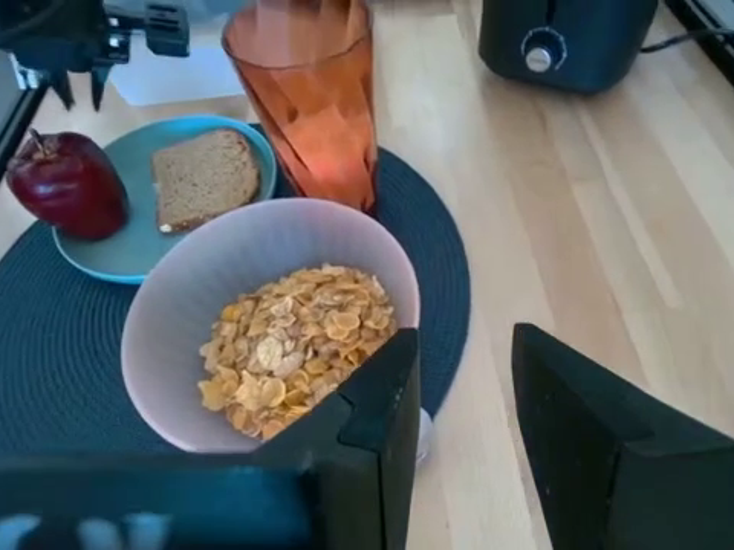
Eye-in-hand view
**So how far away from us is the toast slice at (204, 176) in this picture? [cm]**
About 45.3 cm.

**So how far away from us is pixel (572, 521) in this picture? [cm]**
About 7.1 cm.

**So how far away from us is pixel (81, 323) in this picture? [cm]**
About 39.1 cm.

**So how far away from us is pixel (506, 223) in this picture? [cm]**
About 39.2 cm.

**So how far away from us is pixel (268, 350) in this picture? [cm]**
About 30.9 cm.

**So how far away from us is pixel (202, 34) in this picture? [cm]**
About 49.8 cm.

